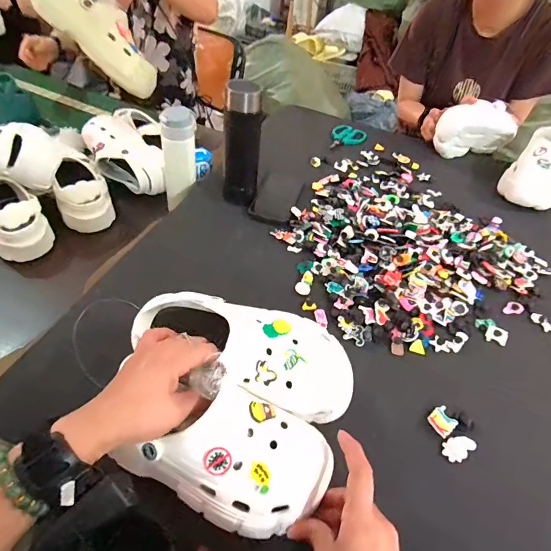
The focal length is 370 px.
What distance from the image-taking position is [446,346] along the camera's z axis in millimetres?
530

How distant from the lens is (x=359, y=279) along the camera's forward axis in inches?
23.27

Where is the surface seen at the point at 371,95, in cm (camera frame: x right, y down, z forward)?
(58.7, -110.3, 228.5)

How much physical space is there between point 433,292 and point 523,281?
17.6 centimetres

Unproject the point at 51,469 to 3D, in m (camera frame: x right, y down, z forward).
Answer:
(-0.167, 0.145, 0.280)

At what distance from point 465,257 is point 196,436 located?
521mm

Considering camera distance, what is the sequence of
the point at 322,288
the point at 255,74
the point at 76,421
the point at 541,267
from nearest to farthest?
the point at 76,421, the point at 322,288, the point at 541,267, the point at 255,74

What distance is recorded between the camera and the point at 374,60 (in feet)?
7.348

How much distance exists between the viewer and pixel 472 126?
83.3 centimetres

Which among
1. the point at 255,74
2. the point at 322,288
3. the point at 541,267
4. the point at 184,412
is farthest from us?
the point at 255,74

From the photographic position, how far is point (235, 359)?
1.192ft

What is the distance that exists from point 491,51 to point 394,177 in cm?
48.2

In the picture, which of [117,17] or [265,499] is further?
[117,17]

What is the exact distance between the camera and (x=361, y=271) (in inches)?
23.92

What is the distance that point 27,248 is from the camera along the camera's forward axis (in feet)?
2.200

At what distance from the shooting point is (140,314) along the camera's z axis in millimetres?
419

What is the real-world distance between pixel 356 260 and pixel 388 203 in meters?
0.158

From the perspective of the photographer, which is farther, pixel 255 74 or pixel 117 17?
pixel 255 74

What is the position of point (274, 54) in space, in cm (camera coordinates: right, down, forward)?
(-0.8, -120.4, 203.8)

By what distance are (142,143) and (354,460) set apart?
812 mm

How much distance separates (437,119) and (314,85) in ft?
4.594

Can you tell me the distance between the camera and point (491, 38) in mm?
933

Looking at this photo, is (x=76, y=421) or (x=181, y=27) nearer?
(x=76, y=421)
